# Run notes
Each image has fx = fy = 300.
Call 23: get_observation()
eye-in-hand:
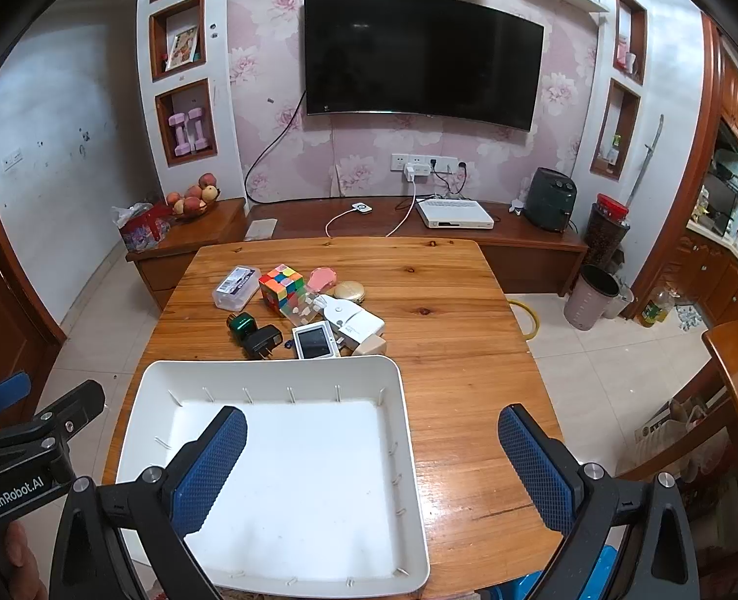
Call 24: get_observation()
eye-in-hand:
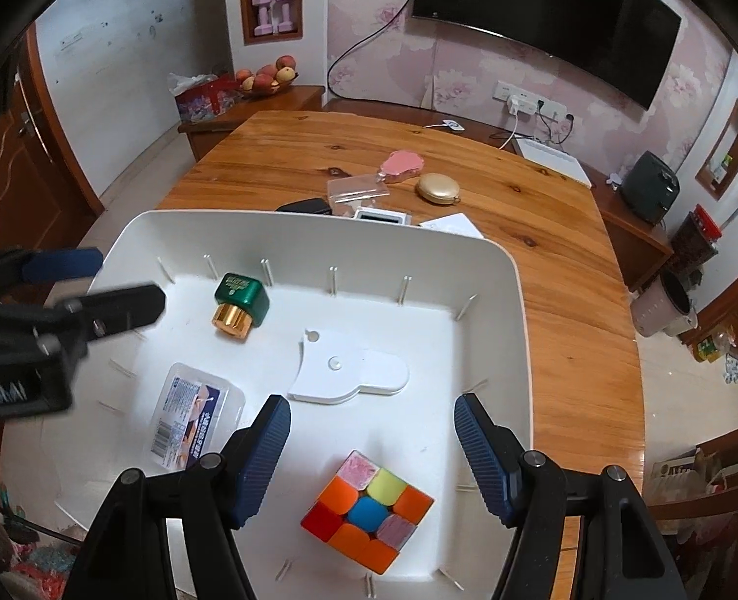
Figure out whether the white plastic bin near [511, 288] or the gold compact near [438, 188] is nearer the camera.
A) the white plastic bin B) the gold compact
A) the white plastic bin

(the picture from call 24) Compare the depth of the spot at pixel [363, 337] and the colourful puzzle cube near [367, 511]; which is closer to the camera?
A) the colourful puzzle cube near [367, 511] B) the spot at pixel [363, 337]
A) the colourful puzzle cube near [367, 511]

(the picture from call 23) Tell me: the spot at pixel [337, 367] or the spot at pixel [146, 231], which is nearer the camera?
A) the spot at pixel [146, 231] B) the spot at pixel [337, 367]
B) the spot at pixel [337, 367]

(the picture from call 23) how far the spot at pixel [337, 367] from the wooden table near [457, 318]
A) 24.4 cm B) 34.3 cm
A) 24.4 cm

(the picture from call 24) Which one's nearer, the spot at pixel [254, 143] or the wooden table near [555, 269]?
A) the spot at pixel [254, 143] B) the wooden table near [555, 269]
B) the wooden table near [555, 269]

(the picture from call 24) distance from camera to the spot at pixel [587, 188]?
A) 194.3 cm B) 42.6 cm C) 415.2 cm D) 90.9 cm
B) 42.6 cm

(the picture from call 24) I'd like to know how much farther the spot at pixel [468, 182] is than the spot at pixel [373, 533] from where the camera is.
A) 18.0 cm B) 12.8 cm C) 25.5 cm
C) 25.5 cm

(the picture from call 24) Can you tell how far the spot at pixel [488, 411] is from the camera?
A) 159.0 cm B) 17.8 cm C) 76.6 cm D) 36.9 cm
B) 17.8 cm

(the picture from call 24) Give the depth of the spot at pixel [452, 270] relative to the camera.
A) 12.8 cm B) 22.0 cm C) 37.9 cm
B) 22.0 cm

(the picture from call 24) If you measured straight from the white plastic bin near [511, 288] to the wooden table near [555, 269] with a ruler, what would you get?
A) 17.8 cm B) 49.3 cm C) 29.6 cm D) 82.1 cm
A) 17.8 cm

